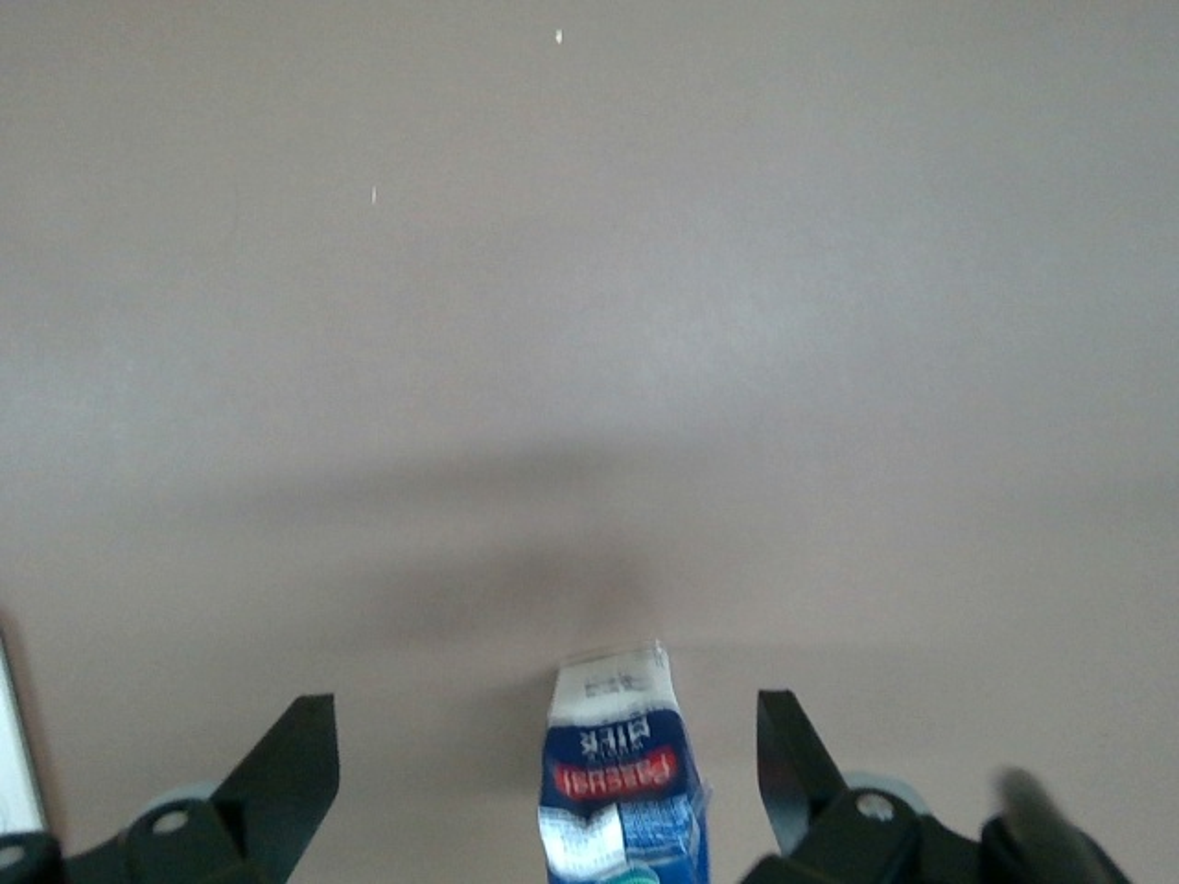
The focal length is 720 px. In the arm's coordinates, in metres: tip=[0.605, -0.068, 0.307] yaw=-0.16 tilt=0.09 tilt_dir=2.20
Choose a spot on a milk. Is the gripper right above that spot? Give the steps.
Milk: at (625, 783)
Going straight down, the gripper lands at: (602, 508)
Error right in the image ≈ 0.016 m
Error up in the image ≈ -0.098 m
Image right, in the arm's axes = (cos(yaw), sin(yaw)) = (cos(-0.16), sin(-0.16)) = (0.987, -0.159)
Image up, in the arm's axes = (-sin(yaw), cos(yaw)) = (0.159, 0.987)
Move = error right * image right + error up * image up = 0.016 * (0.987, -0.159) + (-0.098) * (0.159, 0.987) = (0.000, -0.099) m
Goal = tip + move = (0.605, -0.068) + (0.000, -0.099) = (0.605, -0.167) m
Distance to move = sqrt(0.000^2 + (-0.099)^2) = 0.099 m
Lined up (within 0.02 m)? 0.099 >= 0.02, so no
